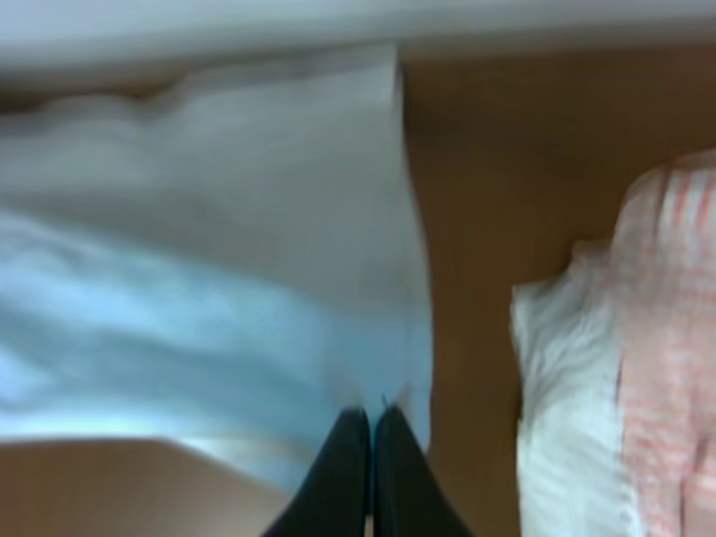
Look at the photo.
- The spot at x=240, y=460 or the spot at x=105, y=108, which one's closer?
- the spot at x=240, y=460
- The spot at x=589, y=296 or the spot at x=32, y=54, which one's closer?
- the spot at x=589, y=296
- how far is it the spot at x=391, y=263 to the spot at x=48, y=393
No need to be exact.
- 0.34 meters
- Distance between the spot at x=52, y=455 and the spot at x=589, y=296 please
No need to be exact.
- 0.50 meters
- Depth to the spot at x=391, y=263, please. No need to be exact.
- 0.45 meters
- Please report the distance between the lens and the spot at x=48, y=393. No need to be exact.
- 0.45 meters
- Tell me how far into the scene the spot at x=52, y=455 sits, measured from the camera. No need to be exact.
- 0.44 meters
